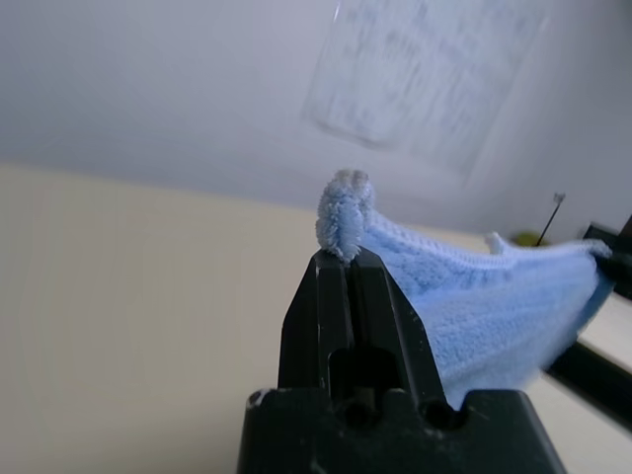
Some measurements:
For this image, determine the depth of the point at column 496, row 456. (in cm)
5.6 centimeters

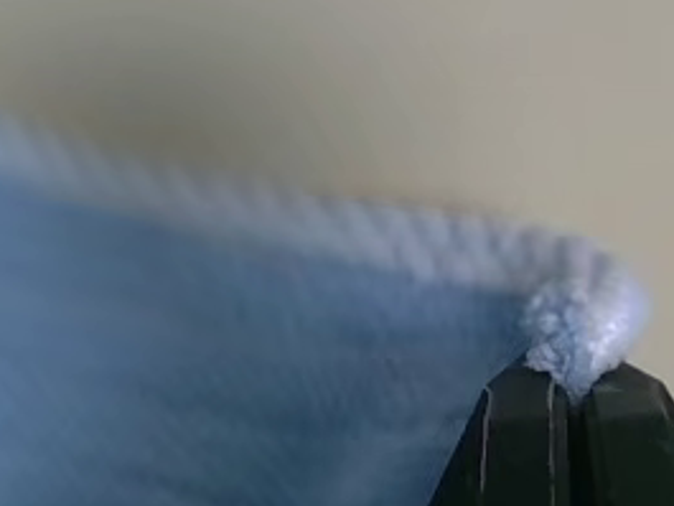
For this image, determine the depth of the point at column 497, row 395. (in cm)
11.2 centimeters

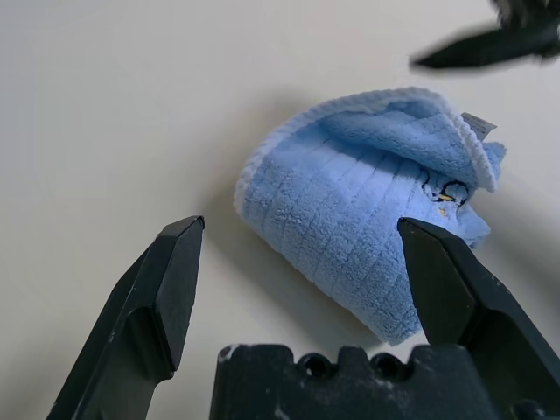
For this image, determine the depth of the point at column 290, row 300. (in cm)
21.1 centimeters

